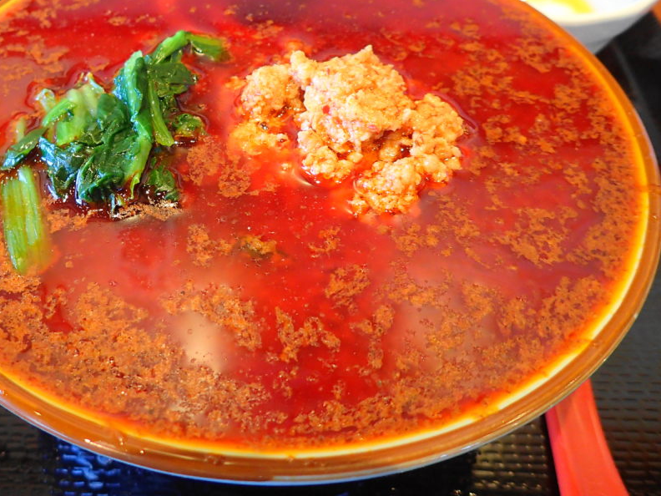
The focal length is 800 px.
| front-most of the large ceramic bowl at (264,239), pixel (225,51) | The large ceramic bowl at (264,239) |
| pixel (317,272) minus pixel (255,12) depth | -0.057 m |
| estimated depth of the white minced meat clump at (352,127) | 0.205 m |
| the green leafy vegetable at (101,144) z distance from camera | 0.208 m |
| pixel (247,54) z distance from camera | 0.235 m |
